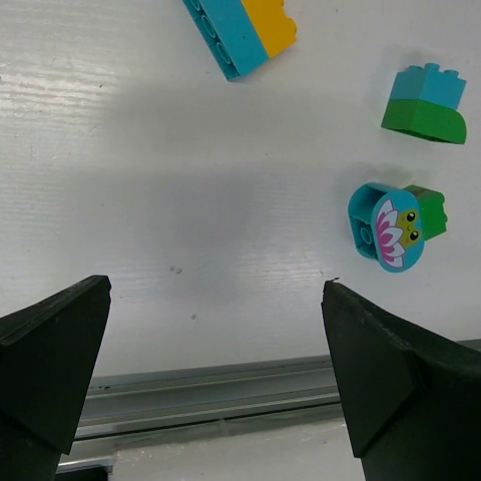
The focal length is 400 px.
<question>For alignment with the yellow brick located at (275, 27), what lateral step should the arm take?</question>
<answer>Right: 1.2 inches.</answer>
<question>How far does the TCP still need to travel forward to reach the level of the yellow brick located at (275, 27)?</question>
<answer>5.8 inches.</answer>
